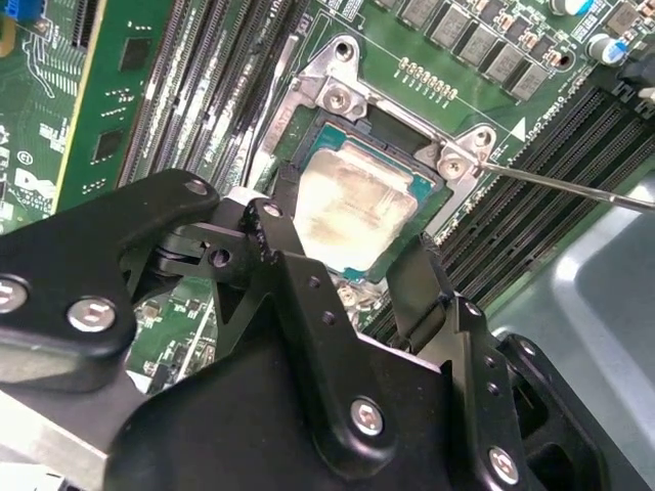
1. So how far away from us is the spot at (522, 385) in this picture (centimetres)? No need to be exact.
10 centimeters
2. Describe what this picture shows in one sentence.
A black robotic gripper reaches toward a processor mounted on a green computer motherboard.
3. need distance the spot at (512, 45) to the cpu at (353, 205)
Measure in centimetres. No need to be exact.
7 centimeters
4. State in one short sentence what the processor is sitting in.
The processor is sitting in a metal-framed socket on the green circuit board.
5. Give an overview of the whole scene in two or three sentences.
A close-up view looks down on a green motherboard with a processor near the middle and rows of long memory slots on both sides. A black gripper with visible screws fills much of the lower part of the view, with its fingers near the processor. A smooth grey metal surface is visible at the right.
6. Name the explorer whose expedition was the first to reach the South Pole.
Roald Amundsen
